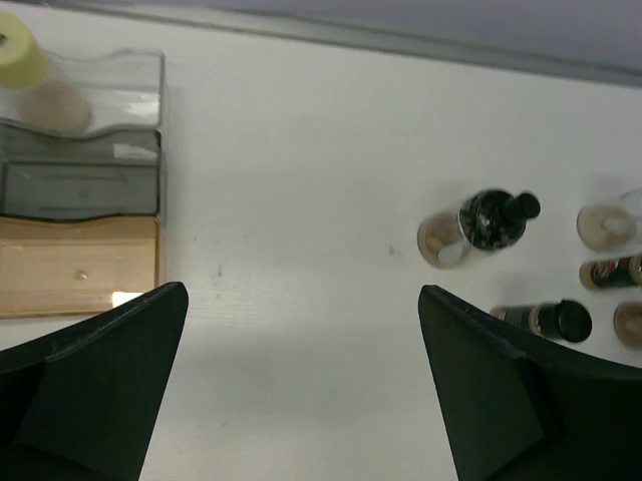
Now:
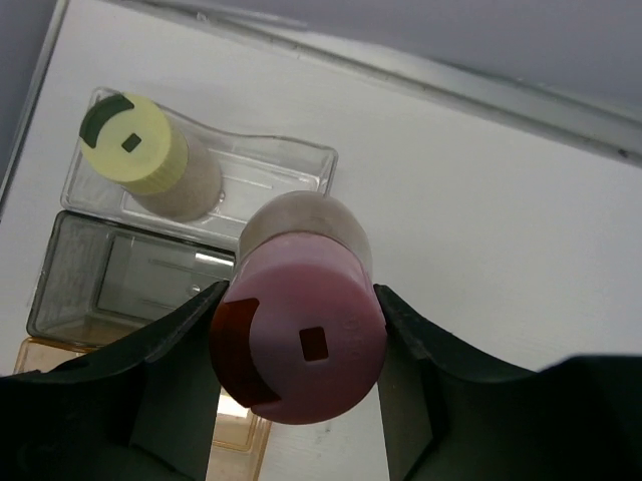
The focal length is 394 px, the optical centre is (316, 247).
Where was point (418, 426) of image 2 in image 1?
on the gripper
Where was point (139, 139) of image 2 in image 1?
[7, 38]
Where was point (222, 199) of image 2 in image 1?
[92, 121]
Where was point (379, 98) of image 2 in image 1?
[200, 38]
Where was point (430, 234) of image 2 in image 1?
[262, 121]
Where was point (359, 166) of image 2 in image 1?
[197, 85]
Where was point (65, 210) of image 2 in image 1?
out of view
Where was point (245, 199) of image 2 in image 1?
[113, 121]
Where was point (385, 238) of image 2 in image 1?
[229, 130]
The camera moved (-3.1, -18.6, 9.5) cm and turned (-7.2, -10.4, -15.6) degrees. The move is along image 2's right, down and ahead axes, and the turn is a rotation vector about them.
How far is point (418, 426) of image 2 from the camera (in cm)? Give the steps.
Same point in image 1: it moves with the camera, so can't triangulate
Depth ≈ 7.7 cm
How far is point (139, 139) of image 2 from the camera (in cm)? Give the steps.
Same point in image 1: (7, 38)
Lens distortion: small
Corrected for the turn = (7, 38) rotated by (7.2, 10.4, 15.6) degrees = (157, -70)
Parallax in y = -70 − 139 = -209 px
Pixels from centre = -70 − 247 = -317 px
Depth = (focal length × move down − pixels from centre × move ahead) ÷ parallax = (394 × (-18.6) − (-317) × 9.5) ÷ (-209) = (-7328.4 − (-3011.5)) ÷ (-209) = -4316.9 ÷ (-209) = 20.7 cm
